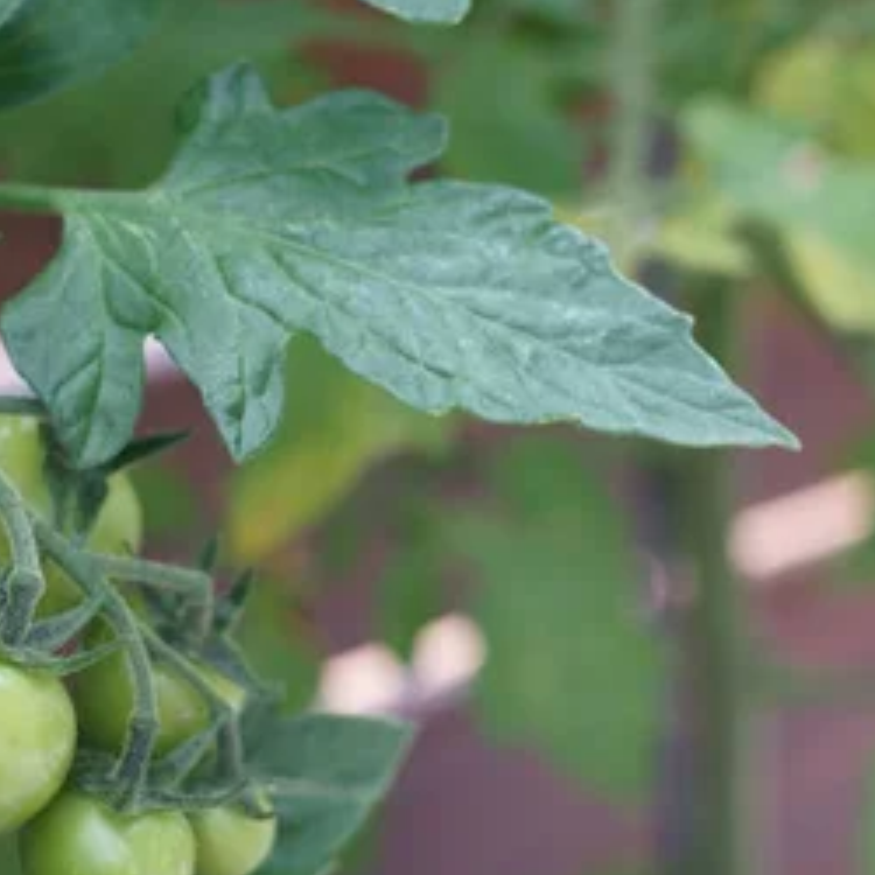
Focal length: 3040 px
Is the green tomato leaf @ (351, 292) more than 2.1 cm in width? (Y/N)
Y
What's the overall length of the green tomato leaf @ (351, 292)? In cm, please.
7.9 cm
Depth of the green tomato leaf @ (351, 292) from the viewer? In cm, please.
31.9 cm
